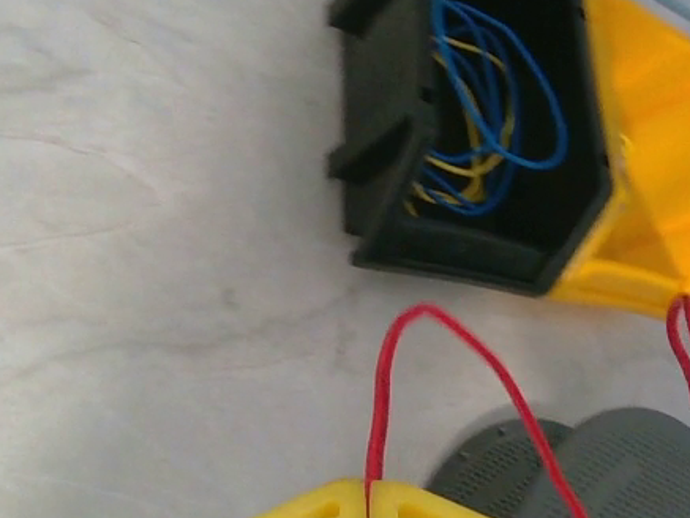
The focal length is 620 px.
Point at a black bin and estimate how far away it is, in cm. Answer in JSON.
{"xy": [401, 106], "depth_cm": 25.3}
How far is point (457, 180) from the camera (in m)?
0.33
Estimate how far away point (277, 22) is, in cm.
31.8
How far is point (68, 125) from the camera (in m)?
0.24
